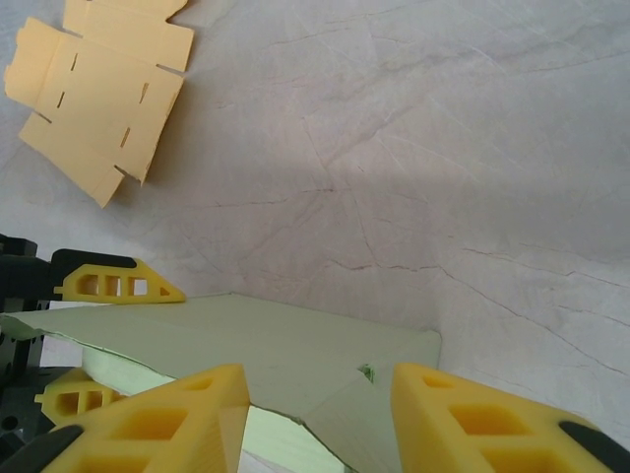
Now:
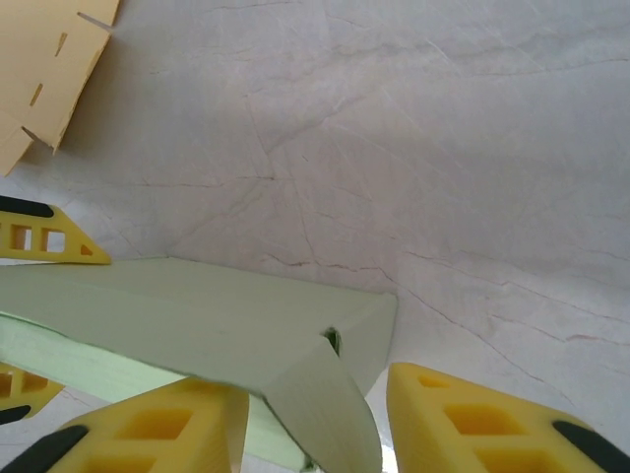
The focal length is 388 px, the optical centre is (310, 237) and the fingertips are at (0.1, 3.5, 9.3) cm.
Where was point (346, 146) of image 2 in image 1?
[399, 153]
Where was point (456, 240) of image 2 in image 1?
[515, 234]
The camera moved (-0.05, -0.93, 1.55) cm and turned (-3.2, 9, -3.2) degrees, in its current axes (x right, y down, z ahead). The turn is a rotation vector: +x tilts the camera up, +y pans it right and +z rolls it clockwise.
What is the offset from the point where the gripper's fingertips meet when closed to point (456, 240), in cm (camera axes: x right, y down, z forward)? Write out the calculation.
Match in image 1: (515, 234)
Lens distortion: small
Without the rotation = (515, 234) rotated by (3.2, -9, 3.2) degrees = (443, 222)
Parallax in y = 222 - 240 = -18 px
Pixels from centre = 222 - 237 = -15 px
Depth = (focal length · move down - pixels from centre · move ahead) / parallax = (388 · (-0.93) - (-15) · 1.55) / (-18) = (-360.84 - (-23.25)) / (-18) = -337.59 / (-18) = 18.8 cm
Right of the camera = (x - centre x) · depth / focal length = (456 - 310) · 18.8 / 388 = 7.1 cm
Down from the camera = (y - centre y) · depth / focal length = (240 - 237) · 18.8 / 388 = 0.1 cm
Offset = (right, down, depth) - fingertips = (7.1, 0.1, 18.8) - (0.1, 3.5, 9.3) = (7.0, -3.4, 9.5) cm
Would closing now pinch that exact spot? no
